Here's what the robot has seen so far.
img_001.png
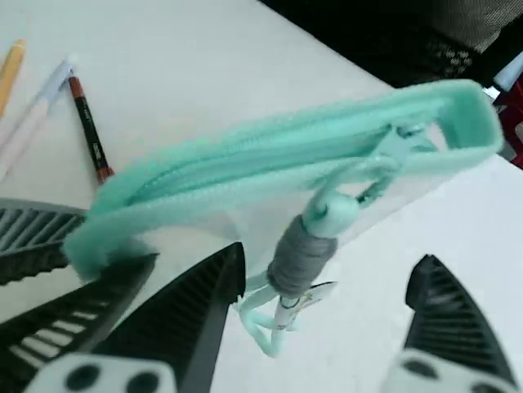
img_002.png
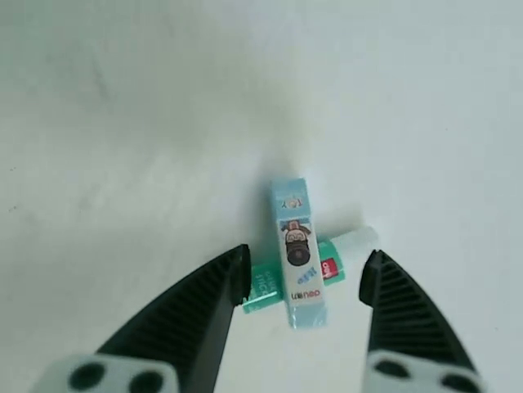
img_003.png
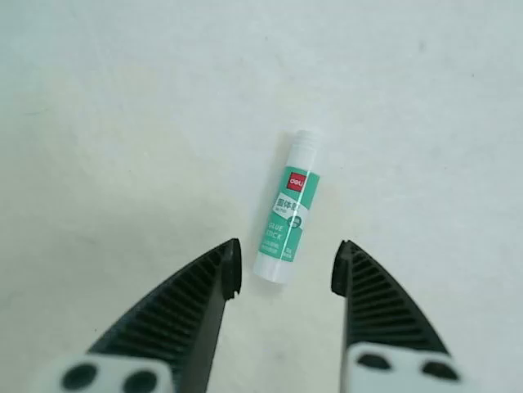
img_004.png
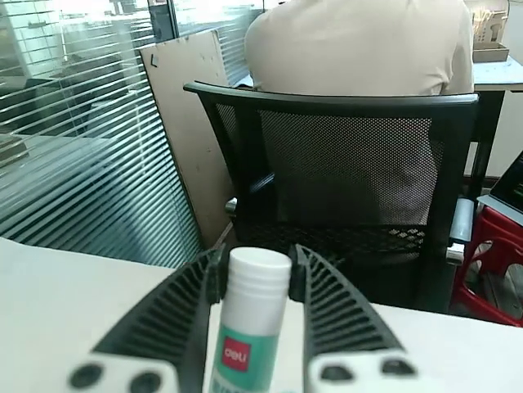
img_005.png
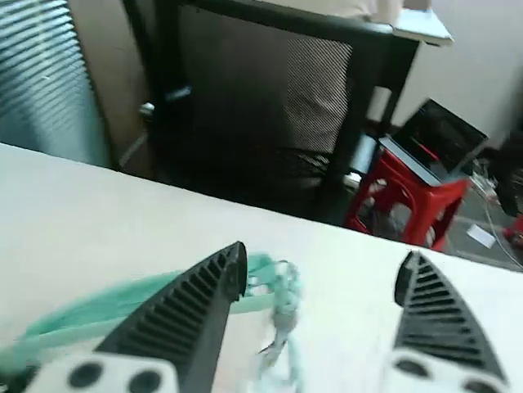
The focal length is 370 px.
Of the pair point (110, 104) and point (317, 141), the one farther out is point (110, 104).
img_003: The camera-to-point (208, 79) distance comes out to 22.0 cm.
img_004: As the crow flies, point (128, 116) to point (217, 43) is 46.2 cm.
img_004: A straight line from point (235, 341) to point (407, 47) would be 62.0 cm long.
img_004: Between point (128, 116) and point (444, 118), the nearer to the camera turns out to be point (444, 118).
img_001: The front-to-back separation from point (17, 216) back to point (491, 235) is 25.9 cm.
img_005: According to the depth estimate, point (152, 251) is 44.6 cm from the camera.
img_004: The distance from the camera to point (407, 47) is 61.5 cm.
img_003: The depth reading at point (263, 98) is 22.0 cm.
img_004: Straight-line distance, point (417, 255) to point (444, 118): 33.0 cm.
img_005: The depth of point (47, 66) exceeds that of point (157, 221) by 55.2 cm.
